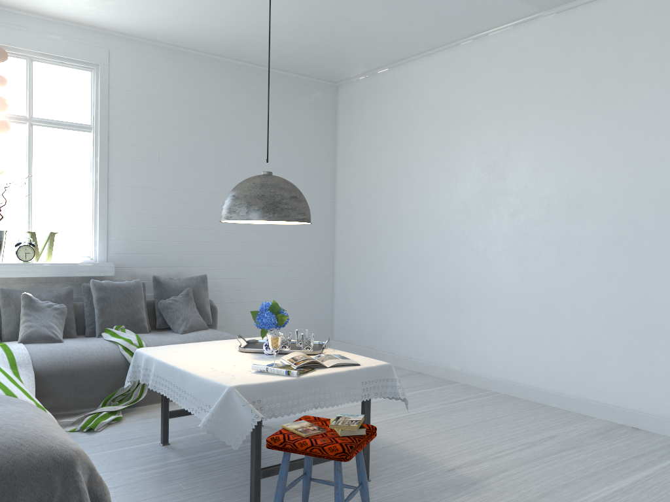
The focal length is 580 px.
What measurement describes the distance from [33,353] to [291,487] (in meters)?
3.00

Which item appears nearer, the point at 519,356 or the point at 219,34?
the point at 519,356

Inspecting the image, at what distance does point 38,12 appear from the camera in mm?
5677

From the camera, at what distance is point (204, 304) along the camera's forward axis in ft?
20.8

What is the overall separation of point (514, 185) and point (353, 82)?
2993 millimetres

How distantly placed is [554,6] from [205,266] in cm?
458

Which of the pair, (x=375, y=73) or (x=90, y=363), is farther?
(x=375, y=73)

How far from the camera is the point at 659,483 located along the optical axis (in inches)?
143

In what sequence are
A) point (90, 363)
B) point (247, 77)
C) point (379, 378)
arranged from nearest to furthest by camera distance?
point (379, 378), point (90, 363), point (247, 77)

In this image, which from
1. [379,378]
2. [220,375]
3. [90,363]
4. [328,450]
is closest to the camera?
[328,450]

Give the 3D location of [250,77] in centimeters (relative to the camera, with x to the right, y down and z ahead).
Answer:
(-104, -229, 721)

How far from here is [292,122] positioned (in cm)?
760

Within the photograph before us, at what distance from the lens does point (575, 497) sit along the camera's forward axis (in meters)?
3.40

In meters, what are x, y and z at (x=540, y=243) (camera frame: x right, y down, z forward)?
(1.94, -0.17, 5.48)

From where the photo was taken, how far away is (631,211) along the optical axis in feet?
15.8

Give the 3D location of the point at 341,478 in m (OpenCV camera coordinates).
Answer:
(0.03, 0.97, 2.61)

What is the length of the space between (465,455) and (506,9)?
13.1 feet

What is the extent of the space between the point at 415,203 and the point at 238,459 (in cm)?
388

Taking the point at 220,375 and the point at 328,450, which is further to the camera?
the point at 220,375

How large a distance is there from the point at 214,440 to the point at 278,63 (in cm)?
473

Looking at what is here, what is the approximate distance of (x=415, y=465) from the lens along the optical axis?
12.6ft

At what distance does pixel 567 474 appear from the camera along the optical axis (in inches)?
147

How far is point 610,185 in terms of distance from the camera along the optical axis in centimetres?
495
